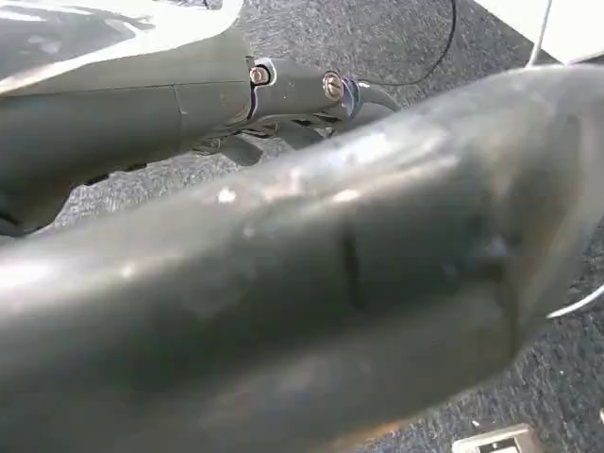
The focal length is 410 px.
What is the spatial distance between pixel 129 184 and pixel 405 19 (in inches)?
29.83

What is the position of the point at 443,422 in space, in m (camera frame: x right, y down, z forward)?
(0.192, 0.267, 0.541)

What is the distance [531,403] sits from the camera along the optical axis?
1.750 ft

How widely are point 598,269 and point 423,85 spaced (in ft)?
1.639

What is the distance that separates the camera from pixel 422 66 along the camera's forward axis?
2.965 ft

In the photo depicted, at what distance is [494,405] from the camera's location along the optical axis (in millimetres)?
539

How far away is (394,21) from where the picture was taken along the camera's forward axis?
3.248 feet

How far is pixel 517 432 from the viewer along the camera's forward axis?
52.1cm

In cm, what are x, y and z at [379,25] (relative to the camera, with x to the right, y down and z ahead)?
(19.1, -49.2, 98.6)

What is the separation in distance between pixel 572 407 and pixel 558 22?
80.7 cm

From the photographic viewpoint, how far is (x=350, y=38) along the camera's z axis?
978 millimetres

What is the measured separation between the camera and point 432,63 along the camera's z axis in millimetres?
904

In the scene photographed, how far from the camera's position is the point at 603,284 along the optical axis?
59.0 cm

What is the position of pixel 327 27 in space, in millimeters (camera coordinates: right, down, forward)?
(62, -495, 1005)

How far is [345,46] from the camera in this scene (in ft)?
3.169
